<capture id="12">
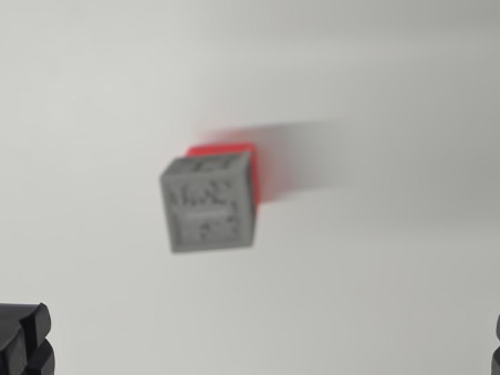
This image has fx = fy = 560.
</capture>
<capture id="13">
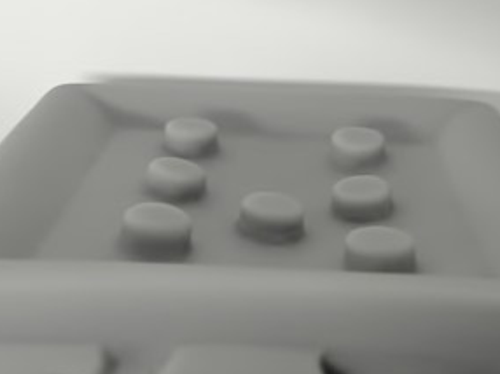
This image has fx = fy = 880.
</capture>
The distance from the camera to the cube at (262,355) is 7.0 centimeters.
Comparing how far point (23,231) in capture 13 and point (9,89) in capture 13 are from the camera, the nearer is point (23,231) in capture 13.
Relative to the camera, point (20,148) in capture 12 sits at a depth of 47.9 centimeters.
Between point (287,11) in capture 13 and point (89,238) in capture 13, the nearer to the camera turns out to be point (89,238) in capture 13.
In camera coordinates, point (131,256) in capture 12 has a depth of 49.7 centimeters.
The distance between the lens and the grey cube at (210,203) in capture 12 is 36.5 centimeters.
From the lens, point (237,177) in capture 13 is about 9.2 centimeters away.
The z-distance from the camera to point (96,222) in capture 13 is 8.1 centimeters.
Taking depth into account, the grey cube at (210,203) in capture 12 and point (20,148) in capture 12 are 20.5 centimeters apart.
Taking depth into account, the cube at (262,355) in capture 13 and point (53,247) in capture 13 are 2.1 centimeters apart.
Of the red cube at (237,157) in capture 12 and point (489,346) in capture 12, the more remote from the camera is point (489,346) in capture 12.
